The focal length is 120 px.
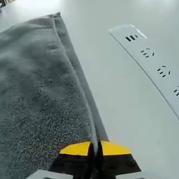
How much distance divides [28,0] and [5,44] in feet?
0.948

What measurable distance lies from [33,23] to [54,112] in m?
0.217

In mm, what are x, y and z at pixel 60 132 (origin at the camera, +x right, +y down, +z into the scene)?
(-31, 45, 124)

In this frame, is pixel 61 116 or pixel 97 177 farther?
pixel 61 116

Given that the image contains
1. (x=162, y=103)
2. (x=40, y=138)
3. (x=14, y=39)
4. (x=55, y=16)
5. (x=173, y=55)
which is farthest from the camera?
(x=55, y=16)

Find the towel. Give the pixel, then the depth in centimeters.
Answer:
(14, 113), 13.5 centimeters

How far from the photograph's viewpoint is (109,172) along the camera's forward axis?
0.212 ft

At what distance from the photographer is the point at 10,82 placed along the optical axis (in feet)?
0.516

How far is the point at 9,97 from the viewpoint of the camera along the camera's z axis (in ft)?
0.478

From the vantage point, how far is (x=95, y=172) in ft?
0.335

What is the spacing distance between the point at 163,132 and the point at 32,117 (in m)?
0.160

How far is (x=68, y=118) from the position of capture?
0.130 m

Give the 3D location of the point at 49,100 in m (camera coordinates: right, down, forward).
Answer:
(-0.047, 0.013, 0.141)

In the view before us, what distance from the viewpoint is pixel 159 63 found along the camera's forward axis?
0.586 feet

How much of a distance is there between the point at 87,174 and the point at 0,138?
123 mm

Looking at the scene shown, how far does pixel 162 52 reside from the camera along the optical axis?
0.624ft

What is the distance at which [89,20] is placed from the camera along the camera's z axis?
238 millimetres

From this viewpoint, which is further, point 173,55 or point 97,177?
point 173,55
